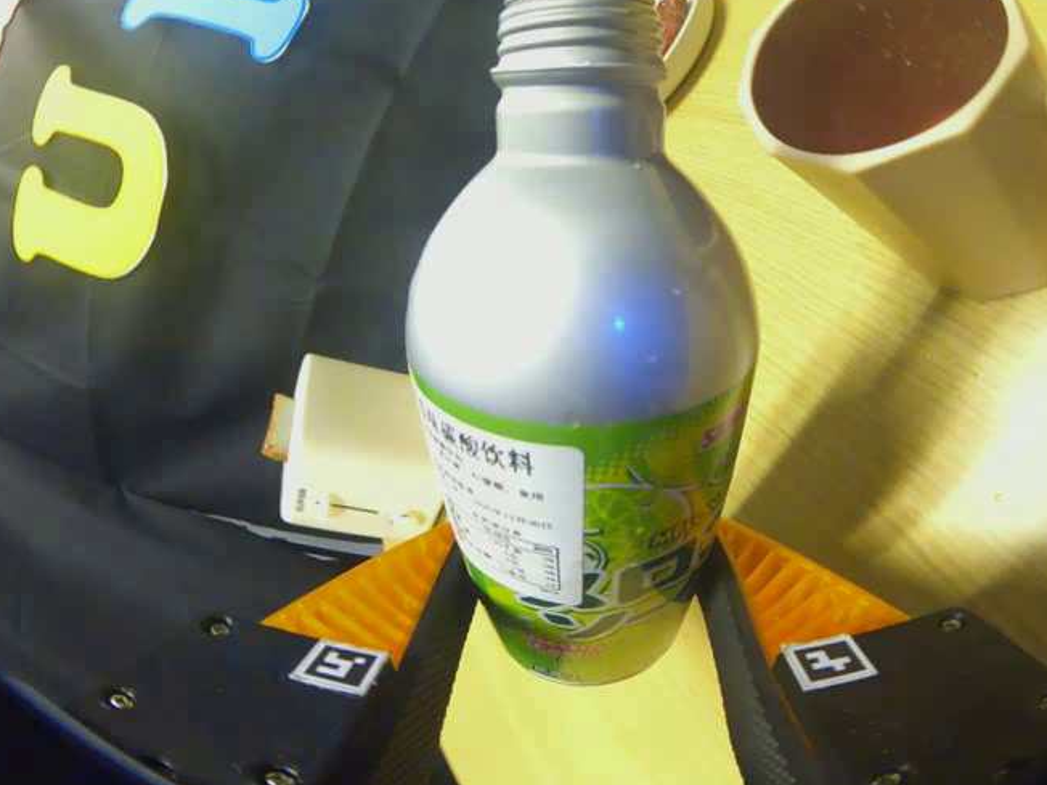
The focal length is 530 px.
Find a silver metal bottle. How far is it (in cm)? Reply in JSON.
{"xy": [583, 317], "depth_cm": 6.9}
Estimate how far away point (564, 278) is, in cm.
7.0
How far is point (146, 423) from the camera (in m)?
0.558
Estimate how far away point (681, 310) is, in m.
0.073
